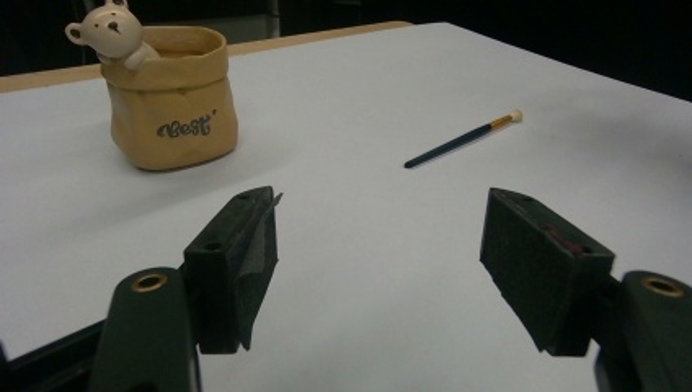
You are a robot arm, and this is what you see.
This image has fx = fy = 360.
Please tell me whether point (501, 80) or the tan sack-shaped pot at (175, 98) is farther from the camera. Tell me briefly. Answer: Point (501, 80) is deeper.
Please tell me whether point (444, 278) or point (488, 98) is farther from the camera. Tell me briefly. Answer: Point (488, 98) is deeper.
Please tell me whether point (638, 257) or point (635, 118) is farther from the camera. Tell me briefly. Answer: Point (635, 118) is deeper.
Please tell me whether point (137, 302) or point (12, 253) is farther from the camera. Tell me briefly. Answer: Point (12, 253) is deeper.
Give me the direct distance from the tan sack-shaped pot at (175, 98) to point (638, 257). [centimeters] Tell me briefly. Answer: ~31.1 cm
